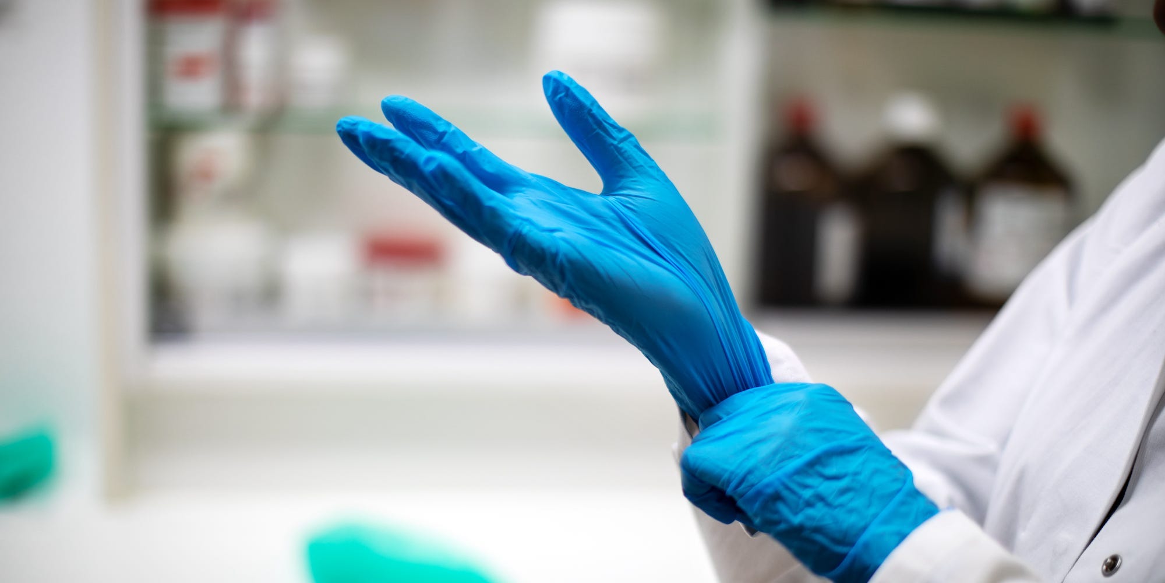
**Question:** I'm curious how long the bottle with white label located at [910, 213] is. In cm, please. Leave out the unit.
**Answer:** 20.8

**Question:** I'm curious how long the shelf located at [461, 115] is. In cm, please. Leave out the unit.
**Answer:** 52.9

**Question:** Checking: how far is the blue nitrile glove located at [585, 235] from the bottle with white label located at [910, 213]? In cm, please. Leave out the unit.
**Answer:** 54.6

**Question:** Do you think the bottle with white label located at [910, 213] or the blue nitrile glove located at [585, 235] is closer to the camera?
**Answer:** blue nitrile glove

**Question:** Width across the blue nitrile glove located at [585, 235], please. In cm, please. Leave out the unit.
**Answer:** 8.0

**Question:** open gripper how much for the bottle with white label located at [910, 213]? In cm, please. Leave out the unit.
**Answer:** 10.0

